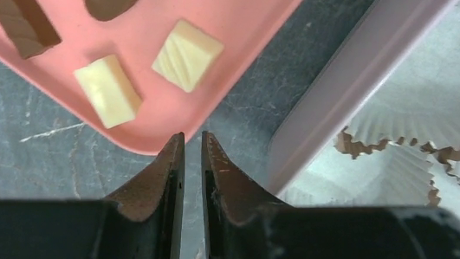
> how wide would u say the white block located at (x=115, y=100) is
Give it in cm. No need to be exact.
It's about 2 centimetres across.
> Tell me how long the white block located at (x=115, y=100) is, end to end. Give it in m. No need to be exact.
Around 0.04 metres, longest side.
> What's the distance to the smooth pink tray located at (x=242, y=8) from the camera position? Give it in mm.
156 millimetres.
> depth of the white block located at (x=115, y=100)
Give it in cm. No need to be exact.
It's about 18 centimetres away.
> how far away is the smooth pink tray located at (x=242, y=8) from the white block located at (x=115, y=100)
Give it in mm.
It's about 80 millimetres.
